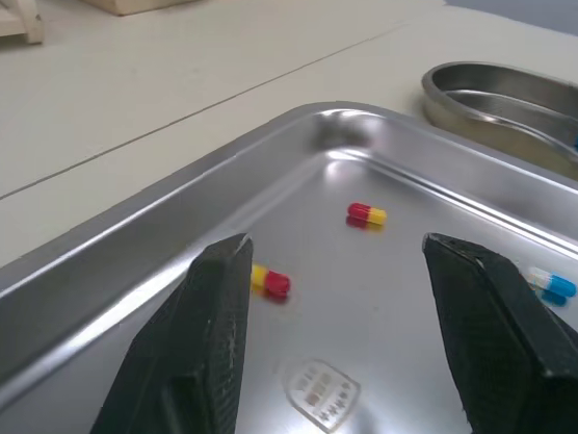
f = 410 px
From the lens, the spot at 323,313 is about 154 mm away.
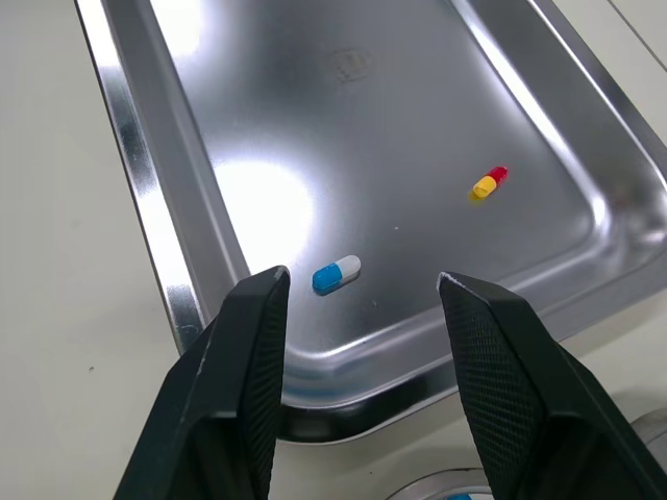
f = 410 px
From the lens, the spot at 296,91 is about 202 mm away.
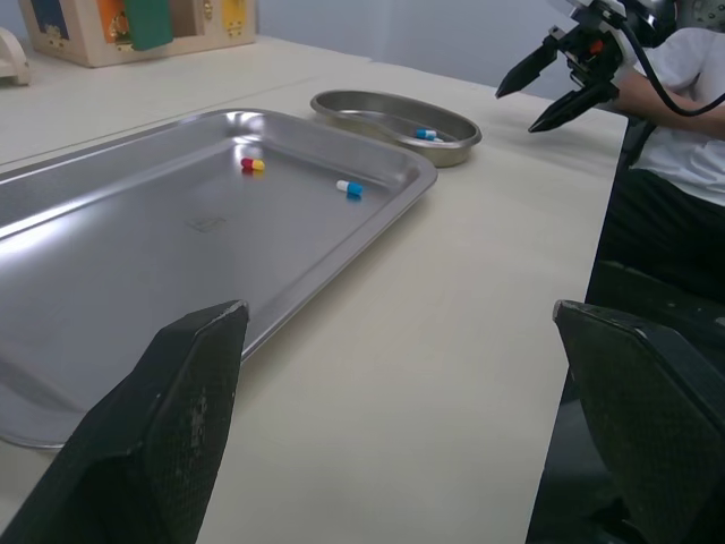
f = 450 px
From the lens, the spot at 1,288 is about 217 mm away.
